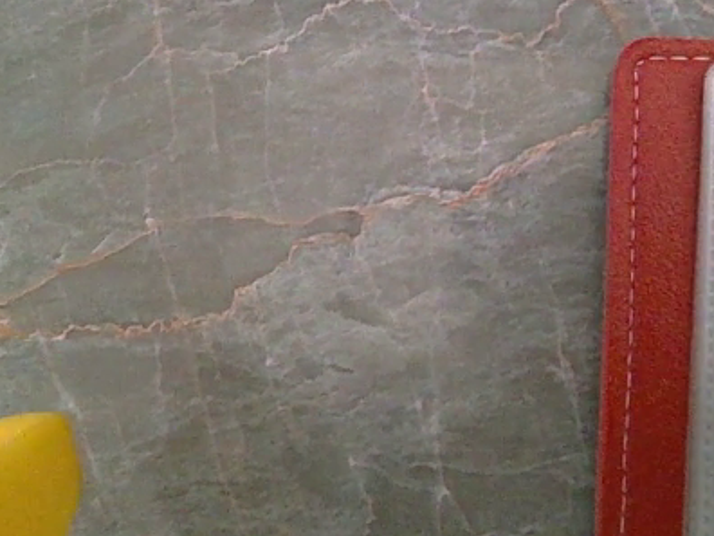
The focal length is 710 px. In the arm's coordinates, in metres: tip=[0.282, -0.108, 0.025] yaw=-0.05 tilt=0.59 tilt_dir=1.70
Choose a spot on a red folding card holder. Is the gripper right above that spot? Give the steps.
Red folding card holder: pixel (657, 103)
Going straight down, the gripper lands at: (436, 404)
Error right in the image ≈ 0.035 m
Error up in the image ≈ 0.045 m
Image right, in the arm's axes = (cos(yaw), sin(yaw)) = (cos(-0.05), sin(-0.05)) = (0.999, -0.050)
Image up, in the arm's axes = (-sin(yaw), cos(yaw)) = (0.050, 0.999)
Move = error right × image right + error up × image up = 0.035 × (0.999, -0.050) + 0.045 × (0.050, 0.999) = (0.037, 0.043) m
Goal = tip + move = (0.282, -0.108) + (0.037, 0.043) = (0.319, -0.065) m
Length of the move = √(0.037² + 0.043²) = 0.057 m
Lined up (within 0.02 m)? 0.057 ≥ 0.02, so no
